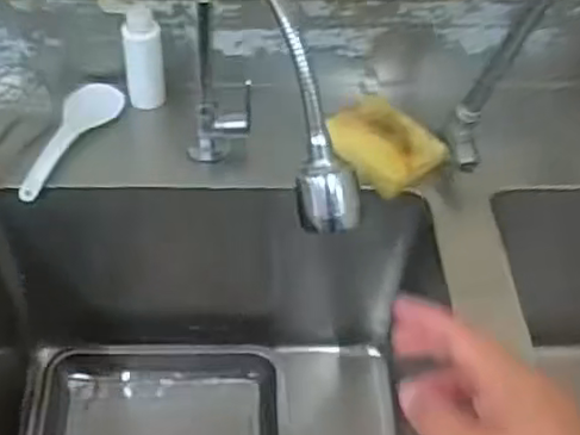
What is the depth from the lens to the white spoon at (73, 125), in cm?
82.2
